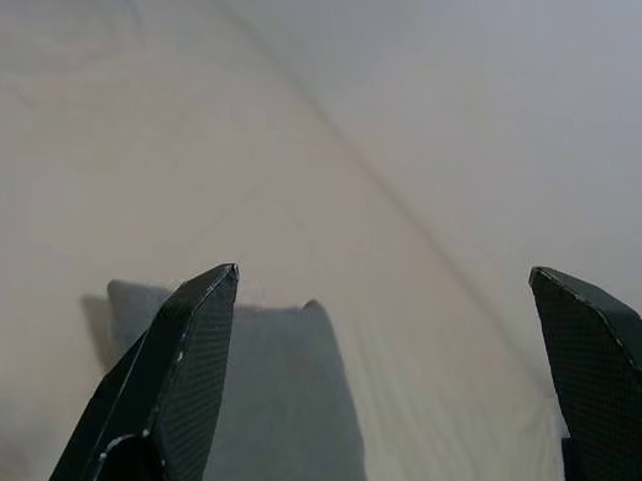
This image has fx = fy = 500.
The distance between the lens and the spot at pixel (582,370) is 9.0 cm.
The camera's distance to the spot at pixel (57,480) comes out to 6.4 cm.
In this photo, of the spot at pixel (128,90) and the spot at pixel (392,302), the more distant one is the spot at pixel (392,302).
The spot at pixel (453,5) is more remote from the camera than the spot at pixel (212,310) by 73.4 cm.
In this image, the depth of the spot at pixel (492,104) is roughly 86.8 cm.
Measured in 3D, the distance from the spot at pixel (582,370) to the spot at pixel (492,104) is 86.3 cm.
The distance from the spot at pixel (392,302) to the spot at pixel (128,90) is 48.9 cm.
